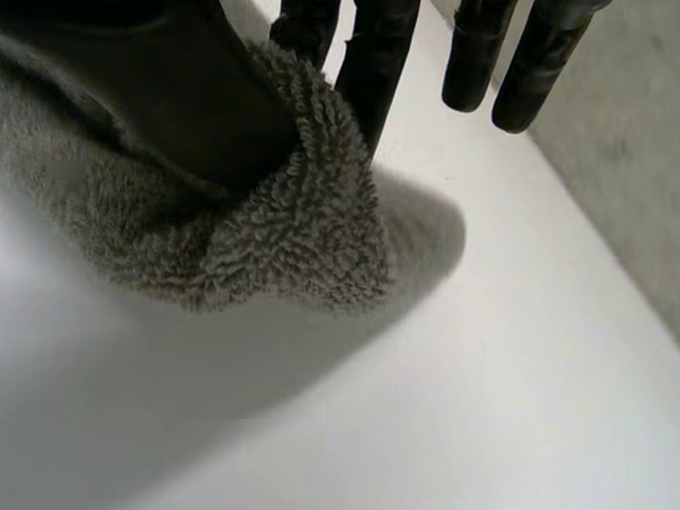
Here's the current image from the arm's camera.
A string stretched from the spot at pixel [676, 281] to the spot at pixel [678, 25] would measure 28.6 centimetres.
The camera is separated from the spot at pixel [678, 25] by 54.1 centimetres.
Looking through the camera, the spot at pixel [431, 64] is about 60.9 centimetres away.
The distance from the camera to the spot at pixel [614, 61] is 58.4 centimetres.
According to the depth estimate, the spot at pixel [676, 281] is 58.0 centimetres from the camera.
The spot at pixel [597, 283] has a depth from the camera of 54.8 centimetres.
